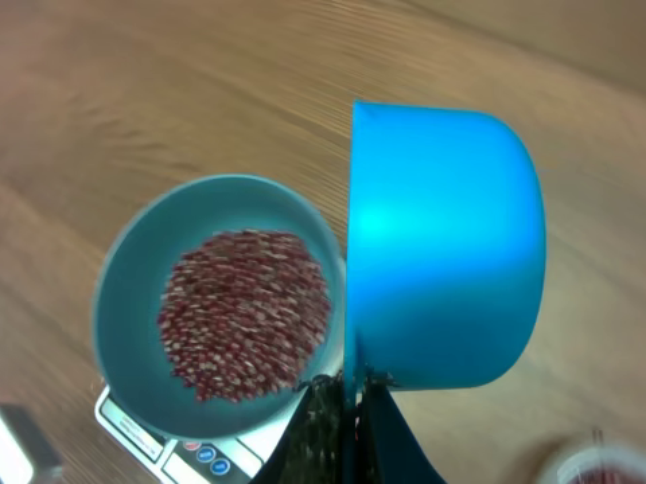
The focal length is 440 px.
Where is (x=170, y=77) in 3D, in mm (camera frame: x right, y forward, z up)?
(-162, 479, 176)

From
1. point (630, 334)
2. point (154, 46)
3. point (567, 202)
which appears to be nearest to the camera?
point (630, 334)

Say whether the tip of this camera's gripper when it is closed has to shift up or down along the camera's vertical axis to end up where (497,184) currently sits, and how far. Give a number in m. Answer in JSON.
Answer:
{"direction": "up", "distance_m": 0.048}

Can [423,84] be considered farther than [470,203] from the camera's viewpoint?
Yes

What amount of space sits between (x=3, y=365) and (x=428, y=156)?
464 mm

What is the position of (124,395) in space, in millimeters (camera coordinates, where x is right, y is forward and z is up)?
(-121, 278, -94)

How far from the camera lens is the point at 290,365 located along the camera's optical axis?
0.309 m

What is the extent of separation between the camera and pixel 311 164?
0.410 metres

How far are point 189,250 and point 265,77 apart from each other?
21.0 centimetres

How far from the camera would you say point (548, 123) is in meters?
0.371

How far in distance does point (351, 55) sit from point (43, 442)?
394mm

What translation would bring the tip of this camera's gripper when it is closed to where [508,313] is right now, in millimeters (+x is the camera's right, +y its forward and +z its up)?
(34, 1, 18)

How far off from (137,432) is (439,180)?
35.0 cm

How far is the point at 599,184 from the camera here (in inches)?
13.59

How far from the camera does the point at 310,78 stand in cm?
43.9

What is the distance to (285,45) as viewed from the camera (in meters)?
0.459

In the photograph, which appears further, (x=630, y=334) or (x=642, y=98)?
(x=642, y=98)

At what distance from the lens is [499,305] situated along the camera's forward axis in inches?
3.75

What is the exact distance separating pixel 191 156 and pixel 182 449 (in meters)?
0.263

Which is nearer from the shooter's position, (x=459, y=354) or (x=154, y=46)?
(x=459, y=354)

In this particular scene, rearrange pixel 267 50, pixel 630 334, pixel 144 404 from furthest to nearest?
pixel 267 50, pixel 630 334, pixel 144 404

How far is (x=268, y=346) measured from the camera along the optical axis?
31.3cm

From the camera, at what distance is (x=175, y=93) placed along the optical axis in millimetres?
470

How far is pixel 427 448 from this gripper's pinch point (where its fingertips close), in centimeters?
26.3

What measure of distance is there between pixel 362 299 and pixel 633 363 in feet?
1.028

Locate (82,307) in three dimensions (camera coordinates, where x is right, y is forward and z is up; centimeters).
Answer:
(-21.9, 41.7, -6.0)

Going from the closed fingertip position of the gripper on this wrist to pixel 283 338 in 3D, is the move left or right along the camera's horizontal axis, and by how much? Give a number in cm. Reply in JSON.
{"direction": "left", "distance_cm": 3.5}
